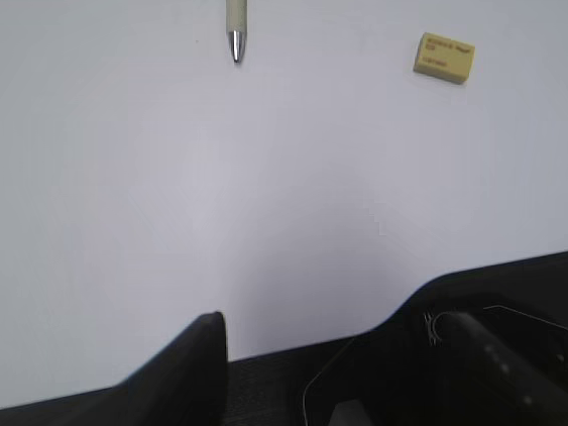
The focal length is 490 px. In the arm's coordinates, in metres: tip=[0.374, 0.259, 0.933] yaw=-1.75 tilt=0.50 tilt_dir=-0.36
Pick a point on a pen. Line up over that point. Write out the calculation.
Pen: at (235, 22)
Going straight down, the gripper lands at: (299, 307)
Error right in the picture ≈ -0.040 m
Error up in the picture ≈ 0.164 m
Picture right, in the arm's axes = (cos(yaw), sin(yaw)) = (cos(-1.75), sin(-1.75)) = (-0.178, -0.984)
Picture up, in the arm's axes = (-sin(yaw), cos(yaw)) = (0.984, -0.178)
Move = error right × picture right + error up × picture up = -0.040 × (-0.178, -0.984) + 0.164 × (0.984, -0.178) = (0.168, 0.010) m
Target = tip + move = (0.374, 0.259) + (0.168, 0.010) = (0.542, 0.269) m
Length of the move = √(0.168² + 0.010²) = 0.168 m
Lined up before the move (within 0.02 m)? 0.168 ≥ 0.02, so no
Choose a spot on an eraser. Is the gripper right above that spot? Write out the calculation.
Eraser: at (443, 57)
Going straight down, the gripper lands at: (299, 307)
Error right in the picture ≈ 0.084 m
Error up in the picture ≈ 0.147 m
Picture right, in the arm's axes = (cos(yaw), sin(yaw)) = (cos(-1.75), sin(-1.75)) = (-0.178, -0.984)
Picture up, in the arm's axes = (-sin(yaw), cos(yaw)) = (0.984, -0.178)
Move = error right × picture right + error up × picture up = 0.084 × (-0.178, -0.984) + 0.147 × (0.984, -0.178) = (0.130, -0.109) m
Target = tip + move = (0.374, 0.259) + (0.130, -0.109) = (0.504, 0.150) m
Length of the move = √(0.130² + (-0.109)²) = 0.170 m
Lined up (within 0.02 m)? 0.170 ≥ 0.02, so no
